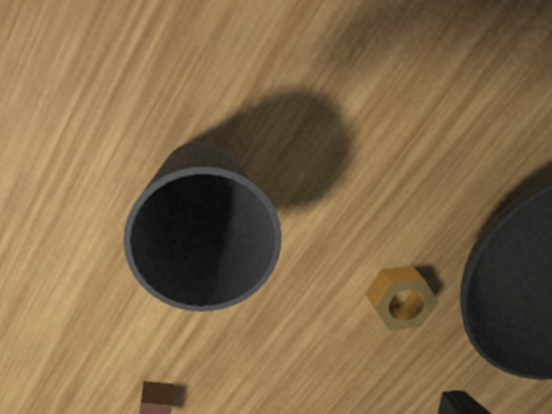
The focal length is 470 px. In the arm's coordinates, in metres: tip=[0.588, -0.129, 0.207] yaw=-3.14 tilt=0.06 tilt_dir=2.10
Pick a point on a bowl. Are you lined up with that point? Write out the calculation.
Bowl: at (527, 284)
Going straight down, the gripper lands at: (192, 155)
Offset right in the image ≈ 0.246 m
Offset up in the image ≈ -0.089 m
Image right, in the arm's axes = (cos(yaw), sin(yaw)) = (cos(-3.14), sin(-3.14)) = (-1.000, -0.002)
Image up, in the arm's axes = (-sin(yaw), cos(yaw)) = (0.002, -1.000)
Move = offset right × image right + offset up × image up = 0.246 × (-1.000, -0.002) + (-0.089) × (0.002, -1.000) = (-0.246, 0.089) m
New position = tip + move = (0.588, -0.129) + (-0.246, 0.089) = (0.342, -0.040) m
Length of the move = √((-0.246)² + 0.089²) = 0.262 m
Lined up (within 0.02 m)? 0.262 ≥ 0.02, so no
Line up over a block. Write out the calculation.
Block: at (155, 405)
Going straight down, the gripper lands at: (192, 155)
Offset right in the image ≈ -0.023 m
Offset up in the image ≈ -0.184 m
Image right, in the arm's axes = (cos(yaw), sin(yaw)) = (cos(-3.14), sin(-3.14)) = (-1.000, -0.002)
Image up, in the arm's axes = (-sin(yaw), cos(yaw)) = (0.002, -1.000)
Move = offset right × image right + offset up × image up = -0.023 × (-1.000, -0.002) + (-0.184) × (0.002, -1.000) = (0.023, 0.184) m
New position = tip + move = (0.588, -0.129) + (0.023, 0.184) = (0.611, 0.055) m
Length of the move = √(0.023² + 0.184²) = 0.185 m
Lined up to begin with (within 0.02 m)? 0.185 ≥ 0.02, so no
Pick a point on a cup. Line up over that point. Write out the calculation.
Cup: at (202, 231)
Going straight down, the gripper lands at: (192, 155)
Offset right in the image ≈ 0.007 m
Offset up in the image ≈ -0.041 m
Image right, in the arm's axes = (cos(yaw), sin(yaw)) = (cos(-3.14), sin(-3.14)) = (-1.000, -0.002)
Image up, in the arm's axes = (-sin(yaw), cos(yaw)) = (0.002, -1.000)
Move = offset right × image right + offset up × image up = 0.007 × (-1.000, -0.002) + (-0.041) × (0.002, -1.000) = (-0.007, 0.041) m
New position = tip + move = (0.588, -0.129) + (-0.007, 0.041) = (0.581, -0.088) m
Length of the move = √((-0.007)² + 0.041²) = 0.042 m
Lined up to begin with (within 0.02 m)? 0.042 ≥ 0.02, so no
